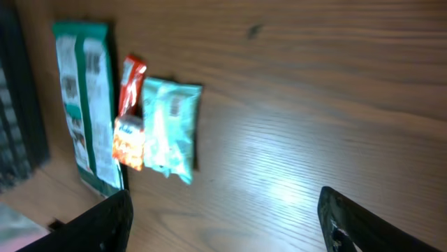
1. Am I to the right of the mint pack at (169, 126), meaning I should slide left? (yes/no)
yes
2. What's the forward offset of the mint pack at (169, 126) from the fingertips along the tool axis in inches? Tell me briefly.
7.5 inches or so.
